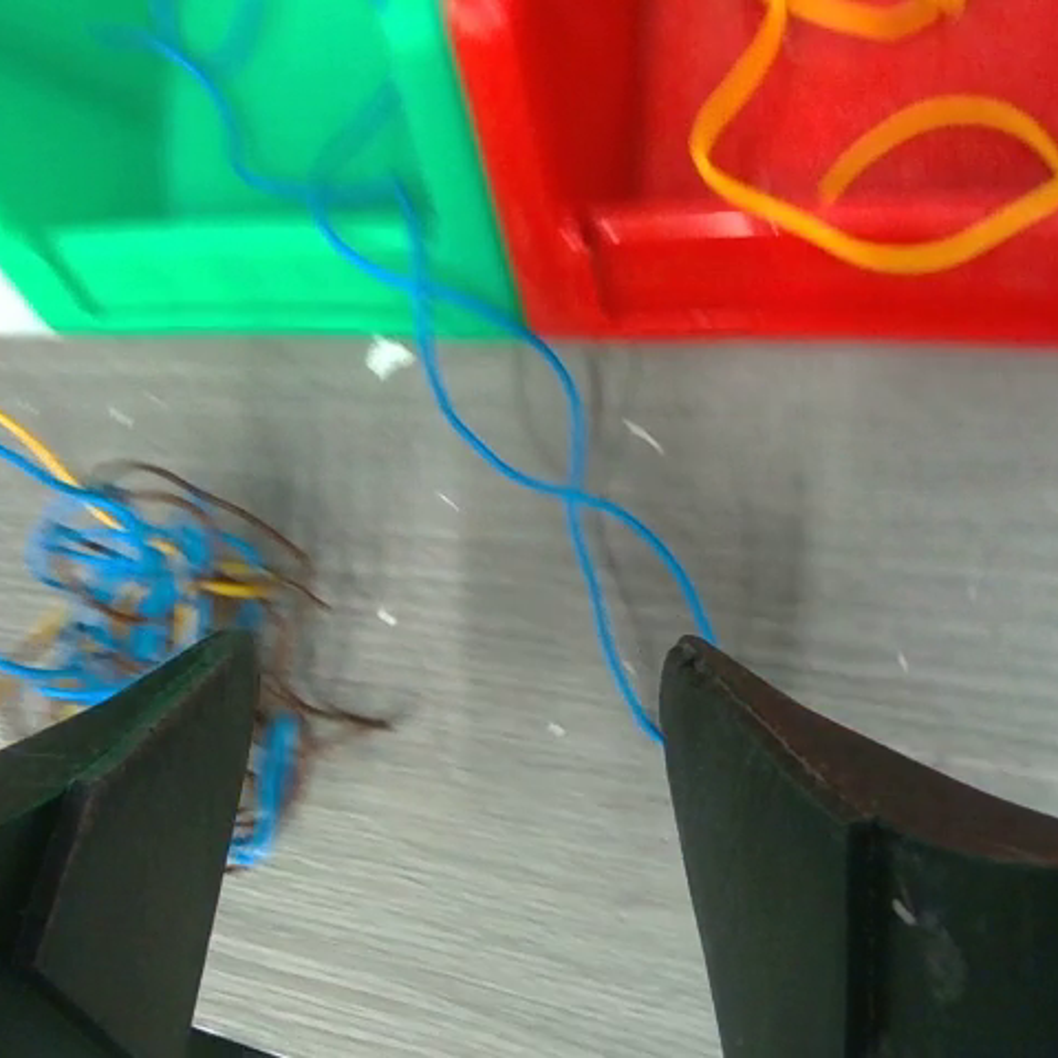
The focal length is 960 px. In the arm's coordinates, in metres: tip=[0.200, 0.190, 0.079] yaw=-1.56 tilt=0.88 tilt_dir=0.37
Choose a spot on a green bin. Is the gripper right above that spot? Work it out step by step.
Green bin: pixel (58, 131)
Spot straight below the gripper: (582, 599)
Error right in the picture ≈ -0.109 m
Error up in the picture ≈ 0.105 m
Picture right, in the arm's axes = (cos(yaw), sin(yaw)) = (cos(-1.56), sin(-1.56)) = (0.011, -1.000)
Picture up, in the arm's axes = (-sin(yaw), cos(yaw)) = (1.000, 0.011)
Move = error right × picture right + error up × picture up = -0.109 × (0.011, -1.000) + 0.105 × (1.000, 0.011) = (0.104, 0.110) m
Goal = tip + move = (0.200, 0.190) + (0.104, 0.110) = (0.304, 0.300) m
Length of the move = √(0.104² + 0.110²) = 0.151 m
Lined up (within 0.02 m)? 0.151 ≥ 0.02, so no
